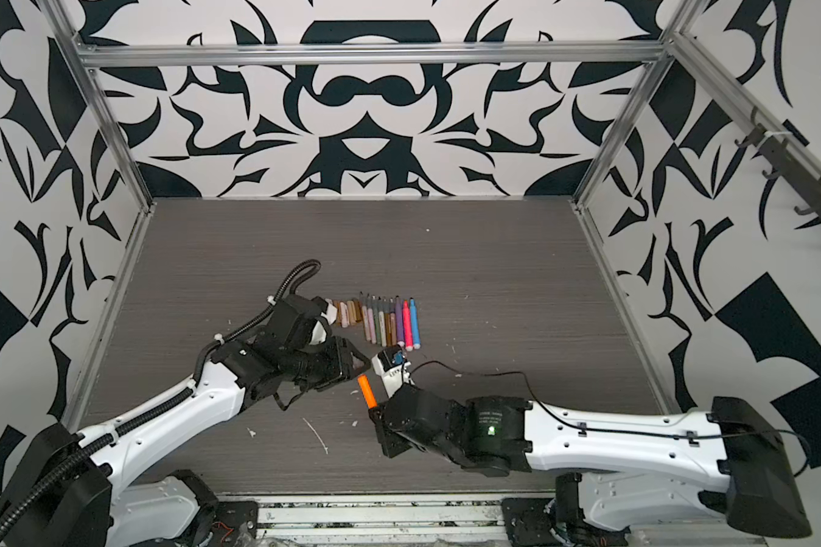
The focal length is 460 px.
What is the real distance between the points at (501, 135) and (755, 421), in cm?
82.7
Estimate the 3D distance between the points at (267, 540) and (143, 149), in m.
0.905
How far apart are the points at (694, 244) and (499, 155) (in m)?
0.461
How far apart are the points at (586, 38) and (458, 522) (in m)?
0.959
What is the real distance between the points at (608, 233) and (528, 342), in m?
0.414
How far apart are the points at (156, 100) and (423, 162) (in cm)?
65.7
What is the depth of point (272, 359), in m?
0.633
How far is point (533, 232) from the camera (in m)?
1.205
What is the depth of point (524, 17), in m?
0.919
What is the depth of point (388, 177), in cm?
122.2
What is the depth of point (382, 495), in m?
0.789
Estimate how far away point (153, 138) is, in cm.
112.9
